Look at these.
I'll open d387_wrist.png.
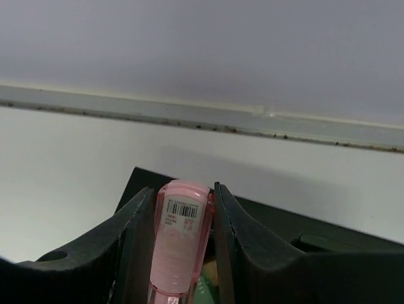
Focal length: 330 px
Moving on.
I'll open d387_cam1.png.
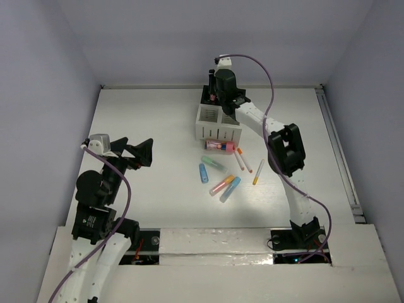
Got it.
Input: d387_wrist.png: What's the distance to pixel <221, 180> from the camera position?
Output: 337mm
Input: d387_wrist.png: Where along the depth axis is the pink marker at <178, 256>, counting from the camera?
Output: 141mm
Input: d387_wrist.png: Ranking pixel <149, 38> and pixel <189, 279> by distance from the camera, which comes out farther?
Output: pixel <149, 38>
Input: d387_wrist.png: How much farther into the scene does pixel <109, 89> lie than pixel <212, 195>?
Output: 261mm
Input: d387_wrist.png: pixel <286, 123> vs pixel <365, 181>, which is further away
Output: pixel <286, 123>
